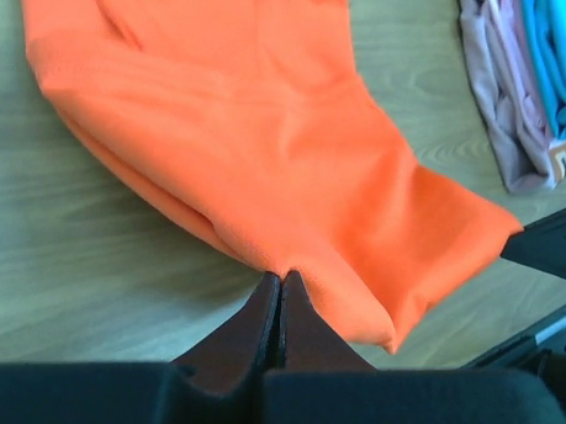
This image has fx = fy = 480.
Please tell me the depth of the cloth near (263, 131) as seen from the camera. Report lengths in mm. About 306mm from the camera.
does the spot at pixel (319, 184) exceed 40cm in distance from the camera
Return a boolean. False
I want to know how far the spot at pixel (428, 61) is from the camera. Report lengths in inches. It's 17.7in away.
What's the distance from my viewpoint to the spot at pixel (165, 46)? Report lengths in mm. Somewhere near 283mm.
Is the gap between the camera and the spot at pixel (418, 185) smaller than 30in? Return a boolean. True
